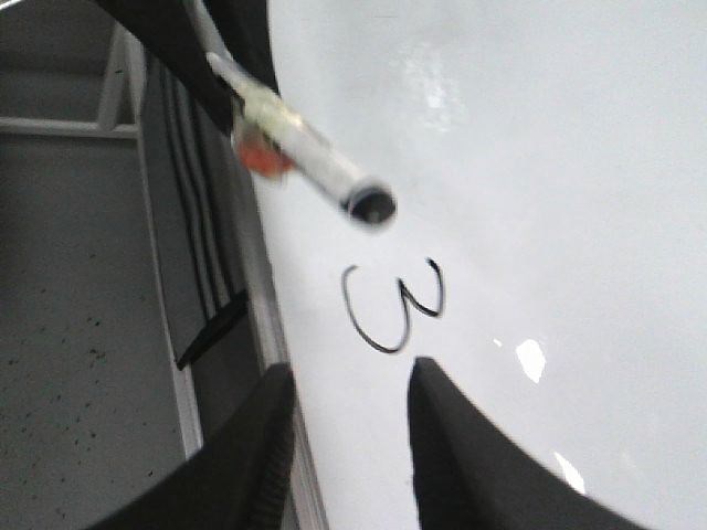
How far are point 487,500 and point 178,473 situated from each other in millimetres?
41

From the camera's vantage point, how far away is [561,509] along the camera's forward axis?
63 mm

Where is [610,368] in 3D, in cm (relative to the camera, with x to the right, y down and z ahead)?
(13.1, 5.9, 28.2)

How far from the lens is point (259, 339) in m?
0.366

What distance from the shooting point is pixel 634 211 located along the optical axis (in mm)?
289

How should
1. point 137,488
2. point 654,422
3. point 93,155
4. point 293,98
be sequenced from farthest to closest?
point 93,155 → point 137,488 → point 293,98 → point 654,422

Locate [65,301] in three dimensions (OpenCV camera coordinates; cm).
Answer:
(-57.9, 9.6, 108.0)

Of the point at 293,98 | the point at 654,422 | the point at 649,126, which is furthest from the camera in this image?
the point at 293,98

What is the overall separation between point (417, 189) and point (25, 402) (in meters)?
0.947

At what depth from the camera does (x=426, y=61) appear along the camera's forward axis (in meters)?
0.354

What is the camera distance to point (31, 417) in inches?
38.23

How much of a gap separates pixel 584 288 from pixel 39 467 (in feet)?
3.275

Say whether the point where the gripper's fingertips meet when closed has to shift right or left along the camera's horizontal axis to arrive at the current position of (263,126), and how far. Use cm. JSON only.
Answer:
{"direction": "left", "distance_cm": 3.2}

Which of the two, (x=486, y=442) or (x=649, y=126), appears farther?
(x=649, y=126)

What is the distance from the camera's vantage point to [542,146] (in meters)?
0.314

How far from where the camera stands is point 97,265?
113.5 cm

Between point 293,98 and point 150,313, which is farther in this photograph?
point 150,313

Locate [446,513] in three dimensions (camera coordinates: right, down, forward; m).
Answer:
(0.013, 0.039, 0.081)

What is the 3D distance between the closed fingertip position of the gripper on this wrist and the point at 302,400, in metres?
0.244

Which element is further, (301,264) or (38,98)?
(38,98)

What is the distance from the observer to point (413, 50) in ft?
1.181

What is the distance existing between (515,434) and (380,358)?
0.288 feet

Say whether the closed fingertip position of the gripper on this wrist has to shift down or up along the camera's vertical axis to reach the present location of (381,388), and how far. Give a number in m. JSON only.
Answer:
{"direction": "down", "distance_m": 0.050}

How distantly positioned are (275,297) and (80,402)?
0.830 meters

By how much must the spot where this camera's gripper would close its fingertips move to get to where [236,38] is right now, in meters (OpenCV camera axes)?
(-0.045, -0.110, 0.080)

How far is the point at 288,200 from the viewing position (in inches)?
14.96

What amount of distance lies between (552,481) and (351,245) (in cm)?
28.7
